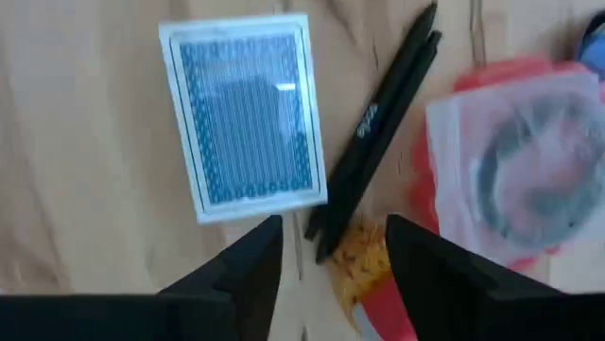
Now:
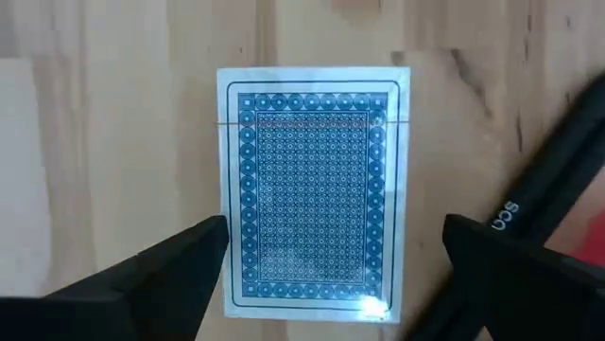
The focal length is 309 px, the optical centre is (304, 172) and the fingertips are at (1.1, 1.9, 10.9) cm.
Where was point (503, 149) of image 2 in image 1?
[366, 66]
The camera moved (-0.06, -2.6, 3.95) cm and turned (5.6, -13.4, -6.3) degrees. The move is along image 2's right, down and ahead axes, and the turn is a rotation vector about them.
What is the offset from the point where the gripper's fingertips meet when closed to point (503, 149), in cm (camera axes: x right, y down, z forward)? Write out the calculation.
In image 1: (366, 66)
Lens distortion: small
Without the rotation = (366, 66) rotated by (-5.6, 13.4, 6.3) degrees = (454, 103)
Shift in x = 454 − 503 = -49 px
Pixels from centre = 454 − 304 = 150 px
Depth = (focal length × move right − pixels from centre × move ahead) ÷ shift = (309 × (-0.06) − 150 × 3.95) ÷ (-49) = (-18.54 − 592.5) ÷ (-49) = -611.04 ÷ (-49) = 12.5 cm
Right of the camera = (x − centre x) × depth ÷ focal length = (503 − 304) × 12.5 ÷ 309 = 8.1 cm
Down from the camera = (y − centre y) × depth ÷ focal length = (149 − 172) × 12.5 ÷ 309 = -0.9 cm
Offset = (right, down, depth) − fingertips = (8.1, -0.9, 12.5) − (1.1, 1.9, 10.9) = (7.0, -2.8, 1.6) cm
Would the fingertips close on that exact spot? no
